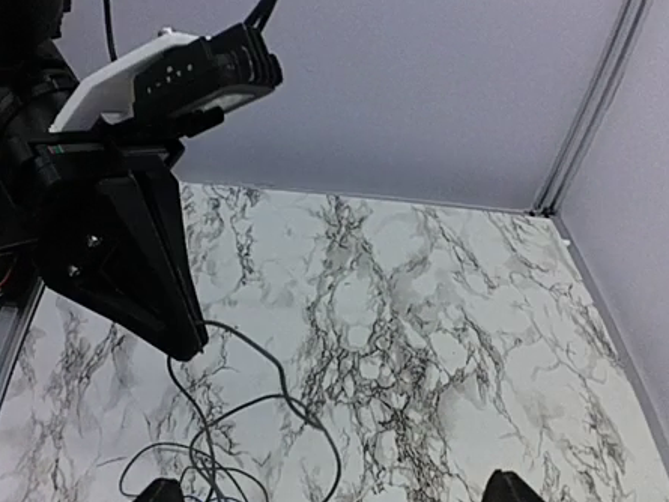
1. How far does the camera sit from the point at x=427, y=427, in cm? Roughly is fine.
48
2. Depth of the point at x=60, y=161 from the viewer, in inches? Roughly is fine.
7
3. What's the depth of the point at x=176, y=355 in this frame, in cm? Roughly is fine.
21
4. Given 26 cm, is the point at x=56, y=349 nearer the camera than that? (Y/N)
N
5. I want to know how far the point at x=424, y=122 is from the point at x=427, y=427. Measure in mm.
446
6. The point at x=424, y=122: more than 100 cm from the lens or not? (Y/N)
N
